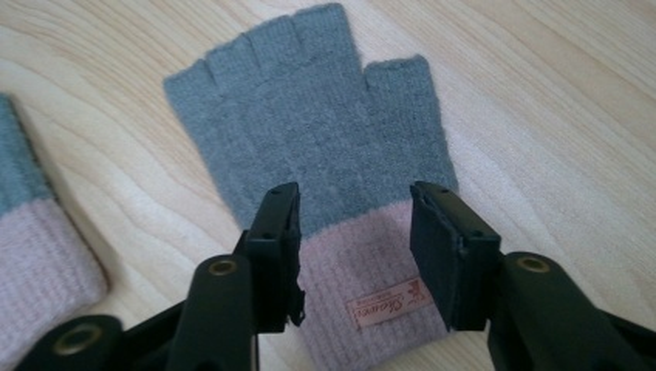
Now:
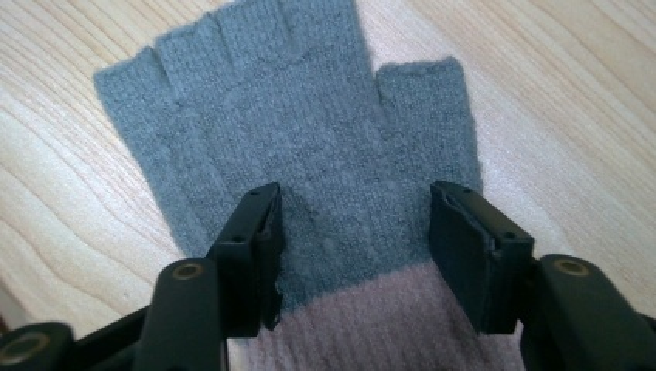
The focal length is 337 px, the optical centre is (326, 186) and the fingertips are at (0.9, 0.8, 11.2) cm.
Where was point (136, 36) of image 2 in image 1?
[191, 52]
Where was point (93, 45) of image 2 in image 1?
[160, 60]
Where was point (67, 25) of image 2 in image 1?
[142, 47]
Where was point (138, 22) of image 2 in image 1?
[191, 42]
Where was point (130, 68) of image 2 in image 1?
[189, 74]
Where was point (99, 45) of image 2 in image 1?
[164, 60]
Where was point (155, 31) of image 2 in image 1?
[204, 48]
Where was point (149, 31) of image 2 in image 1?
[199, 48]
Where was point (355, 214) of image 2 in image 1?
[351, 167]
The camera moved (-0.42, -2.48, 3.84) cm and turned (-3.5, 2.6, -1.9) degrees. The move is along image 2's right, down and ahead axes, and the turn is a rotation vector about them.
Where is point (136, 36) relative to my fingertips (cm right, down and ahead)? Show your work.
In image 1: (191, 52)
Lens distortion: small
Corrected for the turn = (191, 52) rotated by (3.5, -2.6, 1.9) degrees = (174, 20)
Disparity in x = 174 - 136 = 38 px
Pixels from centre = 174 - 326 = -152 px
Depth = (focal length · move right - pixels from centre · move ahead) / disparity = (337 · (-0.42) - (-152) · 3.84) / 38 = (-141.54 - (-583.68)) / 38 = 442.14 / 38 = 11.6 cm
Right of the camera = (x - centre x) · depth / focal length = (136 - 326) · 11.6 / 337 = -6.5 cm
Down from the camera = (y - centre y) · depth / focal length = (36 - 186) · 11.6 / 337 = -5.2 cm
Offset = (right, down, depth) - fingertips = (-6.5, -5.2, 11.6) - (0.9, 0.8, 11.2) = (-7.4, -6.0, 0.4) cm
Between the fingers? no
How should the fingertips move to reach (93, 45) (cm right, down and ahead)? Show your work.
In image 1: (160, 60)
Lens distortion: small
Corrected for the turn = (160, 60) rotated by (3.5, -2.6, 1.9) degrees = (141, 27)
Disparity in x = 141 - 93 = 48 px
Pixels from centre = 141 - 326 = -185 px
Depth = (focal length · move right - pixels from centre · move ahead) / disparity = (337 · (-0.42) - (-185) · 3.84) / 48 = (-141.54 - (-710.4)) / 48 = 568.86 / 48 = 11.9 cm
Right of the camera ≈ -8.4 cm
Down from the camera ≈ -5.0 cm
Offset = (right, down, depth) - fingertips = (-8.4, -5.0, 11.9) - (0.9, 0.8, 11.2) = (-9.3, -5.8, 0.7) cm
Between the fingers? no
